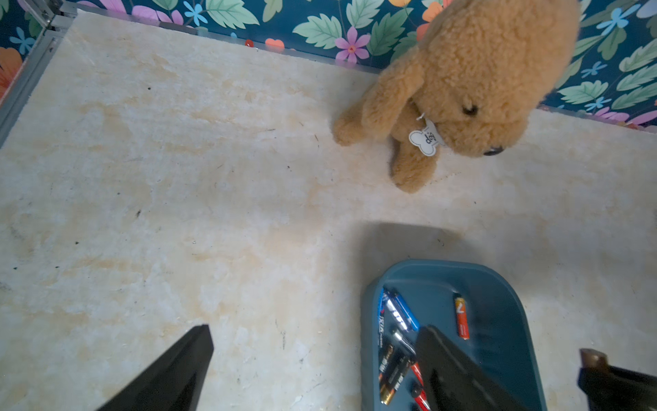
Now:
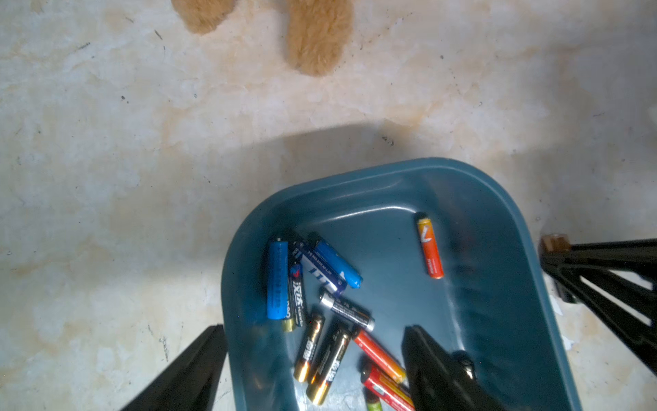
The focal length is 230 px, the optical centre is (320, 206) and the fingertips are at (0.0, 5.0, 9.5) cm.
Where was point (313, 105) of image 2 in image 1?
[400, 207]
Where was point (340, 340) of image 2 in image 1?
[405, 363]
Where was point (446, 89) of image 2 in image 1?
[476, 222]
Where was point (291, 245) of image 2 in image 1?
[383, 292]
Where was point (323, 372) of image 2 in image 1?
[392, 382]
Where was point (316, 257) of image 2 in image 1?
[395, 303]
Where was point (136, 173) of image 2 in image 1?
[287, 215]
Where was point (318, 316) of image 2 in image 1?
[391, 343]
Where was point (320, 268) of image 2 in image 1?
[398, 311]
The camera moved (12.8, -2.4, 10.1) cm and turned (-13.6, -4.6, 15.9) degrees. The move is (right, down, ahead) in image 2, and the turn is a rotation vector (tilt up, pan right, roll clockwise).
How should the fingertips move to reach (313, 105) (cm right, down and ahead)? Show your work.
Match in image 1: (400, 207)
Lens distortion: small
Without the rotation = (400, 207) rotated by (13.6, 4.6, -15.9) degrees = (414, 125)
Parallax in x = 414 - 313 = 101 px
Pixels from centre = 414 - 320 = 94 px
Depth = (focal length * move right - pixels from centre * move ahead) / parallax = (230 * 12.8 - 94 * 10.1) / 101 = (2944 - 949.4) / 101 = 1994.6 / 101 = 19.7 cm
Right of the camera: about -0.5 cm
Down from the camera: about -8.1 cm
Offset = (right, down, depth) - fingertips = (-0.5, -8.1, 19.7) - (0.0, 5.0, 9.5) = (-0.5, -13.1, 10.2) cm
Would closing now pinch that exact spot? no
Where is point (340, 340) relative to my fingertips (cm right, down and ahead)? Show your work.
Match in image 1: (405, 363)
Lens distortion: small
Without the rotation = (405, 363) rotated by (13.6, 4.6, -15.9) degrees = (446, 270)
Parallax in x = 446 - 340 = 106 px
Pixels from centre = 446 - 320 = 126 px
Depth = (focal length * move right - pixels from centre * move ahead) / parallax = (230 * 12.8 - 126 * 10.1) / 106 = (2944 - 1272.6) / 106 = 1671.4 / 106 = 15.8 cm
Right of the camera: about 1.4 cm
Down from the camera: about 8.6 cm
Offset = (right, down, depth) - fingertips = (1.4, 8.6, 15.8) - (0.0, 5.0, 9.5) = (1.4, 3.6, 6.3) cm
Would closing now pinch that exact spot? no
